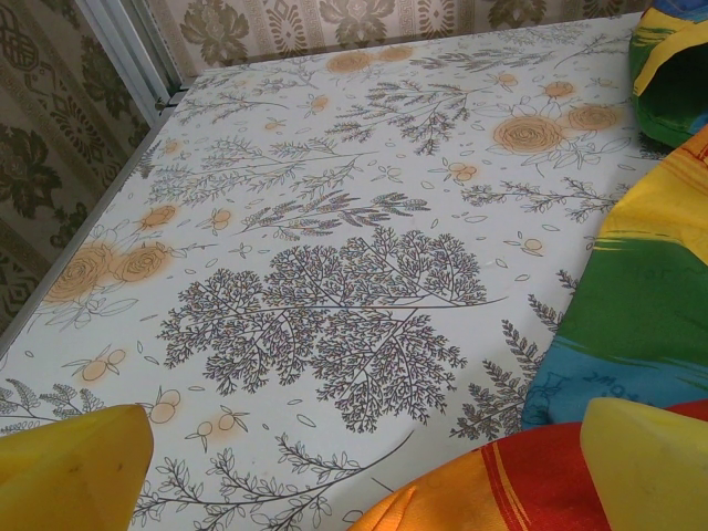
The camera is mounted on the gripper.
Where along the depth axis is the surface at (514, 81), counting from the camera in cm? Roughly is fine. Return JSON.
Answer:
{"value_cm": 31}
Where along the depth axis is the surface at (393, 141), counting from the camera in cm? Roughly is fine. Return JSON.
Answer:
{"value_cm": 28}
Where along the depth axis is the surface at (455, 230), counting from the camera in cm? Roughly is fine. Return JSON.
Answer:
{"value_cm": 22}
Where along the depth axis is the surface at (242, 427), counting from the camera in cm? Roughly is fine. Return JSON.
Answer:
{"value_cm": 17}
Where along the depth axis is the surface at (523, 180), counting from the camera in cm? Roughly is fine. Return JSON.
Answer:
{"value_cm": 24}
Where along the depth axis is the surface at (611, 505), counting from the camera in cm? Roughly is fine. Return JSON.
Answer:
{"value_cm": 8}
